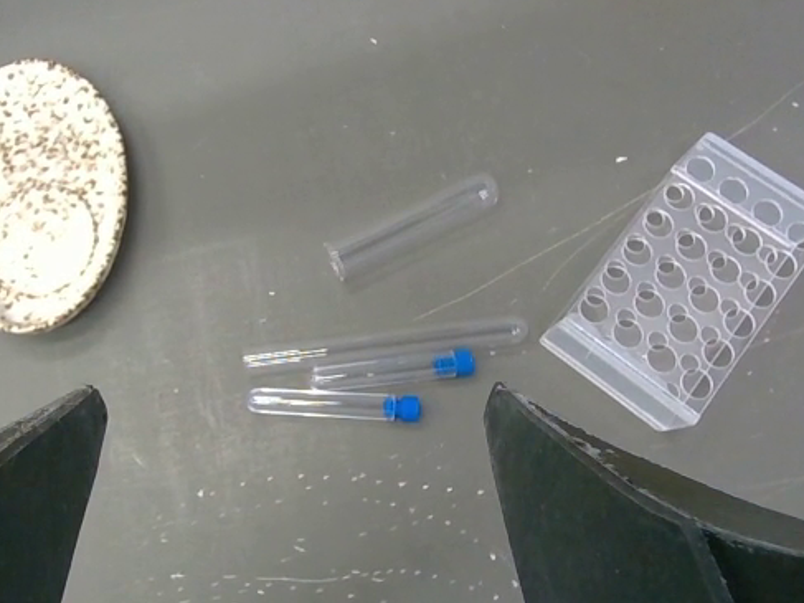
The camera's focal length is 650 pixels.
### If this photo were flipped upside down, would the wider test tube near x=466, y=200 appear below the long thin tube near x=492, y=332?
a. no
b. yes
b.

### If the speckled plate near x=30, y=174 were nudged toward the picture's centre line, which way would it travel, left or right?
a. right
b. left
a.

